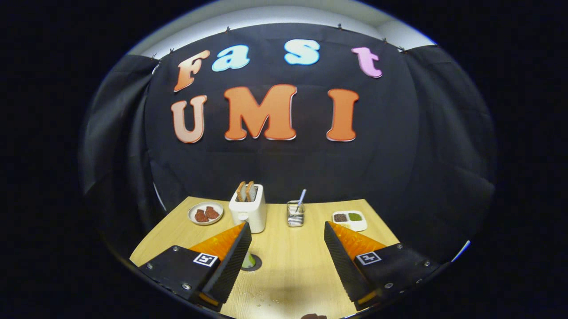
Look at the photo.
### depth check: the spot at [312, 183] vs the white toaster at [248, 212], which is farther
The spot at [312, 183].

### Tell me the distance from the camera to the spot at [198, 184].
810 mm.

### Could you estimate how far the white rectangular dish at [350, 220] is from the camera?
557 mm.

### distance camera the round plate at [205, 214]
600 mm.

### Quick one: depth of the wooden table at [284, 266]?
354 mm.

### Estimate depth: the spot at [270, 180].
746 mm.

